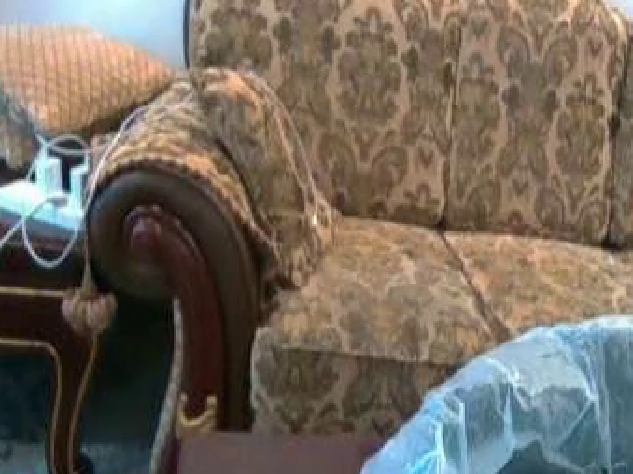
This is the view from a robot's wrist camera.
Q1. So how far is the spot at pixel (632, 167) from the white power strip at (43, 200)? In feet, please. No need to be exact.
A1. 5 feet

Q2. How distant is the spot at pixel (124, 211) from the spot at pixel (374, 400)? In feet, please. No need to be exact.
A2. 2 feet

Q3. I need the actual distance from the spot at pixel (486, 303) to the spot at pixel (0, 256), not the on-screen one. In feet, please. No need to be exact.
A3. 3 feet

Q4. Guess how far the white power strip at (43, 200) is from the lens. In feet, please. No need to be exact.
A4. 4 feet

Q5. For this image, determine the depth of the spot at pixel (180, 413). In feet, please. No need to be exact.
A5. 4 feet

Q6. depth of the spot at pixel (0, 256)
In feet, please. No need to be exact.
A6. 4 feet

Q7. At what distance from the camera does the spot at pixel (632, 167) appear? In feet, please. No need to be exact.
A7. 6 feet

Q8. Which one is deeper in the image, the spot at pixel (79, 116) or the spot at pixel (374, 400)?
A8. The spot at pixel (79, 116)

